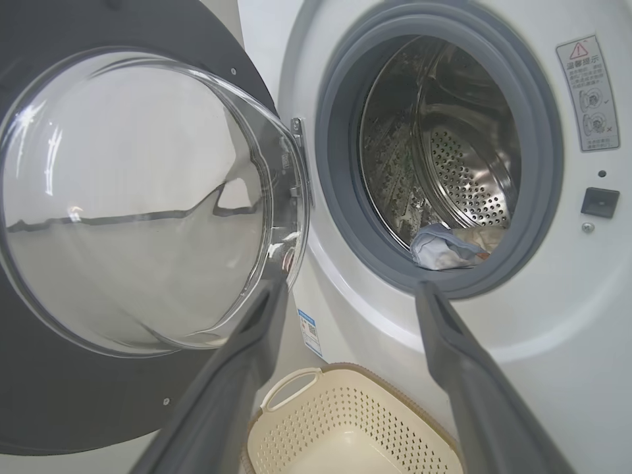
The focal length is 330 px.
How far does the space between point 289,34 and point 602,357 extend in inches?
20.13

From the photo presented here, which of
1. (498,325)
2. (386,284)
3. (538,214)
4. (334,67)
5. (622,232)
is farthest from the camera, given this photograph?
(386,284)

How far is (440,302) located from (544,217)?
0.26 metres

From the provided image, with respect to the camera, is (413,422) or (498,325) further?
(413,422)

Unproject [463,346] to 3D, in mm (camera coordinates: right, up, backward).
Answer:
(34, -25, -71)

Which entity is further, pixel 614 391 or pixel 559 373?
pixel 559 373

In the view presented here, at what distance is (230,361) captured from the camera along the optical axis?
0.253 feet

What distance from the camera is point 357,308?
1.794ft

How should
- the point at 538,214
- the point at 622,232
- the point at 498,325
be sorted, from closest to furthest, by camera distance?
the point at 622,232 → the point at 538,214 → the point at 498,325

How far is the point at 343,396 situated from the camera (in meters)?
0.57

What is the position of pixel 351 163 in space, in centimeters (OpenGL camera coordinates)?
(5.7, 12.2, -54.7)

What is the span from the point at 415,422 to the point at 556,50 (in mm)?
481

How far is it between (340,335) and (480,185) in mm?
460

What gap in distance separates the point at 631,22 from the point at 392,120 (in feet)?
1.85

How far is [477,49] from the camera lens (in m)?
0.28

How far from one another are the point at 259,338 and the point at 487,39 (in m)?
0.32

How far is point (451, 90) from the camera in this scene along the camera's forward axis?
701 millimetres

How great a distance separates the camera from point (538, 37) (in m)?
0.24

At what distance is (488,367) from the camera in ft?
0.22

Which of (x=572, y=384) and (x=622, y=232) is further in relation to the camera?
(x=572, y=384)

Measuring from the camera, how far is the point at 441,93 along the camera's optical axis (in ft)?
2.38

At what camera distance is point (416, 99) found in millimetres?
755

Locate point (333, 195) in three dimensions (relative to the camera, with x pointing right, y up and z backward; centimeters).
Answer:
(2.6, 6.7, -52.7)
